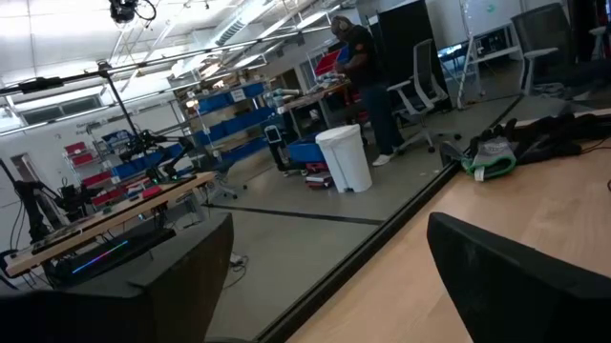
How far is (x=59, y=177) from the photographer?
4250 millimetres

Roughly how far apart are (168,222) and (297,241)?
994 millimetres

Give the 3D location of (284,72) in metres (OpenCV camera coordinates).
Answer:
(-0.392, -1.691, 5.149)

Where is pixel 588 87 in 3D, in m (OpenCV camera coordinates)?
(2.149, -0.666, 2.338)

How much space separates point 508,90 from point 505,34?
2.338ft

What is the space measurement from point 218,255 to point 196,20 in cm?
578.7

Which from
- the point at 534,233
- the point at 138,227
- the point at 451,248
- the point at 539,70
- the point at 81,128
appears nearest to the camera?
the point at 451,248

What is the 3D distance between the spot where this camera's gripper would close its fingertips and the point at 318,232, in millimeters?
2468

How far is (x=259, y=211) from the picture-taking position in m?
3.659

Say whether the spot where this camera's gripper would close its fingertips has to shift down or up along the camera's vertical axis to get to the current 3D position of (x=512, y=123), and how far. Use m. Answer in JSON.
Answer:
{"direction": "up", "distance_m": 0.131}

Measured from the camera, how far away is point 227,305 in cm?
202.3

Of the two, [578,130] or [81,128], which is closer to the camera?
[578,130]

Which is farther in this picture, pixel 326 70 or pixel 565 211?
pixel 326 70

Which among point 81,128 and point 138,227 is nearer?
point 138,227

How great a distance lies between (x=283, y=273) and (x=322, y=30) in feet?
14.400

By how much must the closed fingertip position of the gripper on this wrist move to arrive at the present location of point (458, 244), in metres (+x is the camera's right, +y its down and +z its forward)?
(0.034, 0.002, -0.020)

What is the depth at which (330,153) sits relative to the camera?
3.078 m

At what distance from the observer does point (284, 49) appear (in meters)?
5.209

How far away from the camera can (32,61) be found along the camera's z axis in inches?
174.47

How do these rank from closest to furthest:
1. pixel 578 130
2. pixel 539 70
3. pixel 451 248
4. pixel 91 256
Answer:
pixel 451 248 < pixel 578 130 < pixel 91 256 < pixel 539 70

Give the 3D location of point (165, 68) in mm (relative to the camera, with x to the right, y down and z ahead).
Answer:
(-2281, -1707, 4935)

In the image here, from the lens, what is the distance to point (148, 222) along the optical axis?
2012mm

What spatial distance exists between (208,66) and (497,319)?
561.4 centimetres

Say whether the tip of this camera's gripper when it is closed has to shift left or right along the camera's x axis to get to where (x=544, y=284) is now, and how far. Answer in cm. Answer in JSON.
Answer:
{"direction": "right", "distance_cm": 3.8}

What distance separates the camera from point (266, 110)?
172.25 inches

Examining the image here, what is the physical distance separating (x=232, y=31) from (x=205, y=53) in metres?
0.579

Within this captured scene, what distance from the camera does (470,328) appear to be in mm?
86
